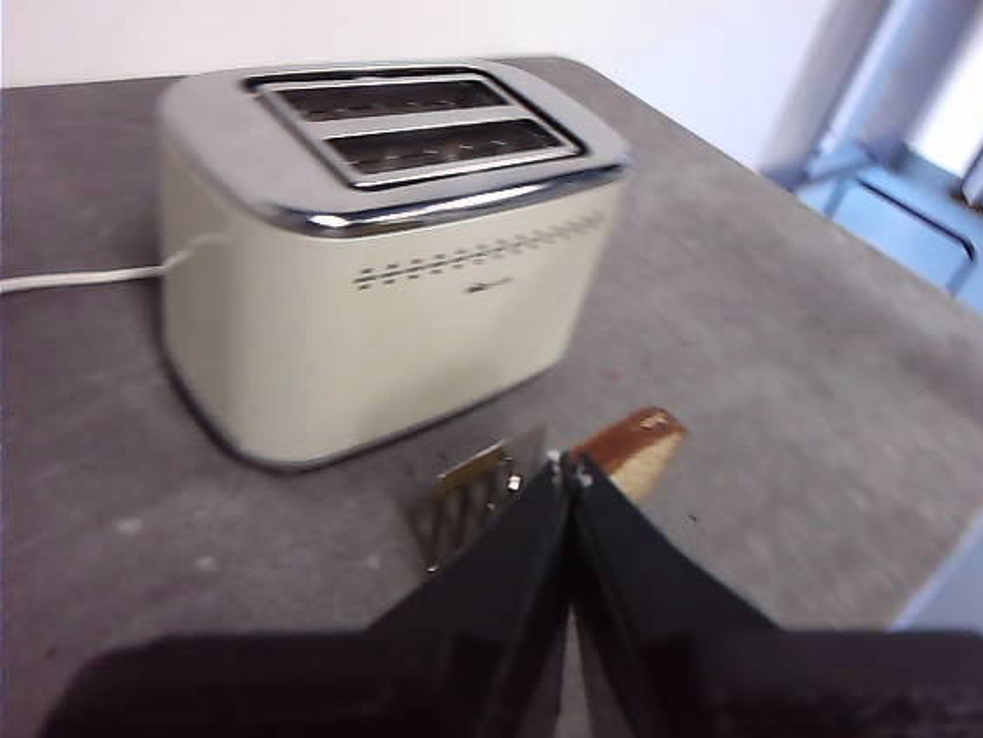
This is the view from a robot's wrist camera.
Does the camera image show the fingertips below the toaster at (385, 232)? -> Yes.
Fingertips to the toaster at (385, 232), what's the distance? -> 252 millimeters.
